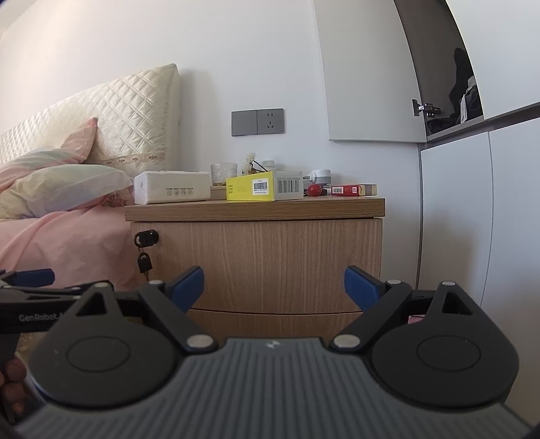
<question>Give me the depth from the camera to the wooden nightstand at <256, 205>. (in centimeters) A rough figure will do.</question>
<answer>34 cm</answer>
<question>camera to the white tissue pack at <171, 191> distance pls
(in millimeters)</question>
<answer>431 mm</answer>
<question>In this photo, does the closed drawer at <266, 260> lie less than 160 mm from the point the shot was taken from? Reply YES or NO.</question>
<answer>NO</answer>
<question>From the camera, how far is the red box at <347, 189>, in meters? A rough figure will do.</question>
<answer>0.48 m</answer>
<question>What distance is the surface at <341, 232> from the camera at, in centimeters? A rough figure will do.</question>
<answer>34 cm</answer>
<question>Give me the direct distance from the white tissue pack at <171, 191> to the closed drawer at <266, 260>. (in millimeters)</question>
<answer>220 mm</answer>
